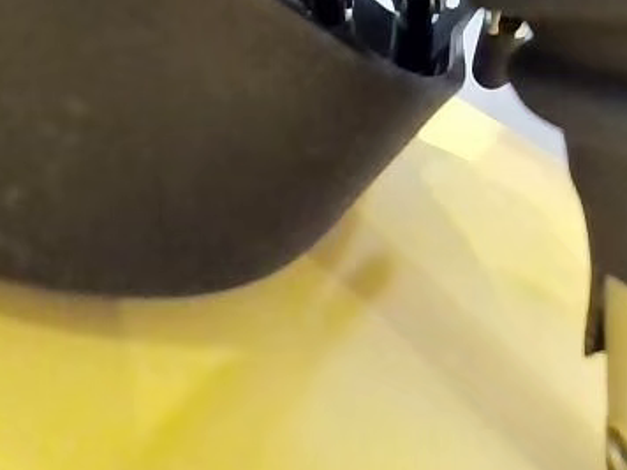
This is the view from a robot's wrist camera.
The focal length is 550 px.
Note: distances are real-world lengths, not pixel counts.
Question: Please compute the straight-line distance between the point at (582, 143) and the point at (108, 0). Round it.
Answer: roughly 6 centimeters

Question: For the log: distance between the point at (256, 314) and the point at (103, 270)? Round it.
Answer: About 3 centimeters, straight-line.

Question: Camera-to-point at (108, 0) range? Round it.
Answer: Around 7 centimeters.

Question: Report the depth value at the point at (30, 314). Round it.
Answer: Approximately 8 centimeters.

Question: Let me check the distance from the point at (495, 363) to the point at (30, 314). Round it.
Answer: They're about 9 centimeters apart.

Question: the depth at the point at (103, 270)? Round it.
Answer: 9 centimeters.

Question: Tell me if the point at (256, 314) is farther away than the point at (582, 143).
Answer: Yep.

